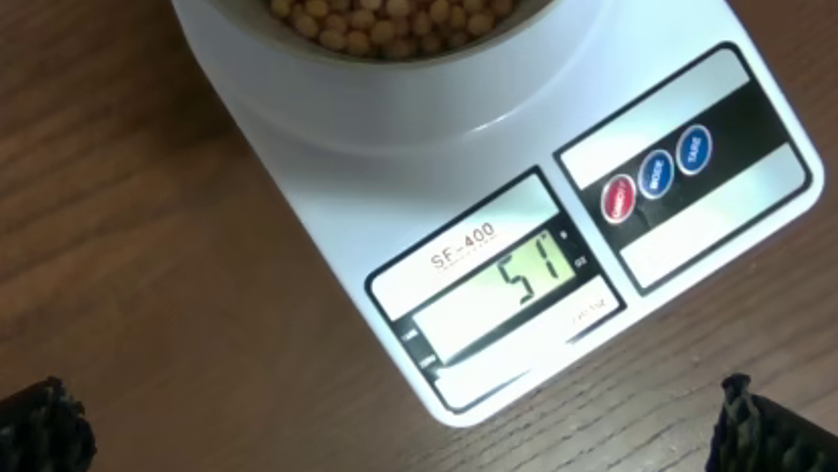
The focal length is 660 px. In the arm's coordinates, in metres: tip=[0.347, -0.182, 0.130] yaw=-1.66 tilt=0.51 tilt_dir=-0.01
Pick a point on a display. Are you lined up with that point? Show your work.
Display: pixel (531, 270)
Where the gripper would land: (415, 324)
Offset right in the picture: about 0.037 m
Offset up in the picture: about 0.017 m
Picture right, in the arm's axes = (cos(yaw), sin(yaw)) = (cos(-1.66), sin(-1.66)) = (-0.089, -0.996)
Picture up, in the arm's axes = (-sin(yaw), cos(yaw)) = (0.996, -0.089)
Move = offset right * picture right + offset up * picture up = 0.037 * (-0.089, -0.996) + 0.017 * (0.996, -0.089) = (0.014, -0.038) m
New position = tip + move = (0.347, -0.182) + (0.014, -0.038) = (0.361, -0.220) m
Length of the move = sqrt(0.014^2 + (-0.038)^2) = 0.040 m
Lined up (within 0.02 m)? 0.040 >= 0.02, so no
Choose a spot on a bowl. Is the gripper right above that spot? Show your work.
Bowl: pixel (365, 106)
Where the gripper would land: (415, 324)
Offset right in the picture: about -0.014 m
Offset up in the picture: about 0.062 m
Picture right, in the arm's axes = (cos(yaw), sin(yaw)) = (cos(-1.66), sin(-1.66)) = (-0.089, -0.996)
Picture up, in the arm's axes = (-sin(yaw), cos(yaw)) = (0.996, -0.089)
Move = offset right * picture right + offset up * picture up = -0.014 * (-0.089, -0.996) + 0.062 * (0.996, -0.089) = (0.063, 0.008) m
New position = tip + move = (0.347, -0.182) + (0.063, 0.008) = (0.410, -0.174) m
Length of the move = sqrt(0.063^2 + 0.008^2) = 0.064 m
Lined up (within 0.02 m)? 0.064 >= 0.02, so no
